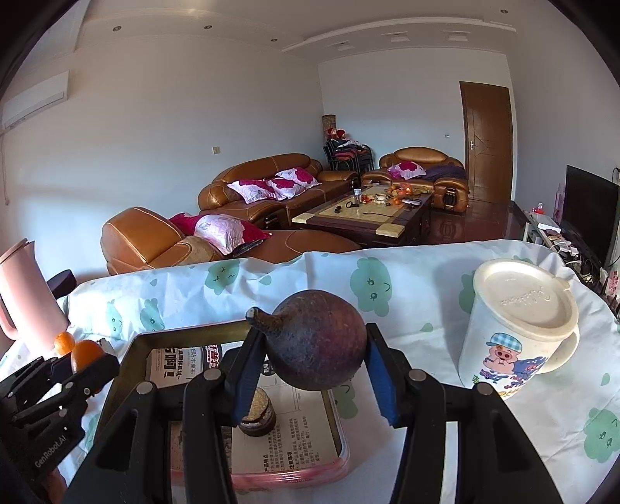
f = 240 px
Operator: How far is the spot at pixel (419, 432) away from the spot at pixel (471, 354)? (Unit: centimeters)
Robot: 14.6
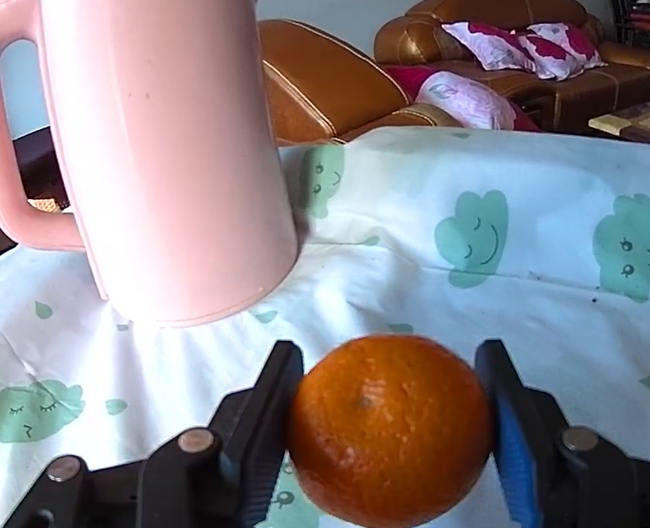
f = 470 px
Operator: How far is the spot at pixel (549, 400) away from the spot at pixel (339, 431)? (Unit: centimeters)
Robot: 4.3
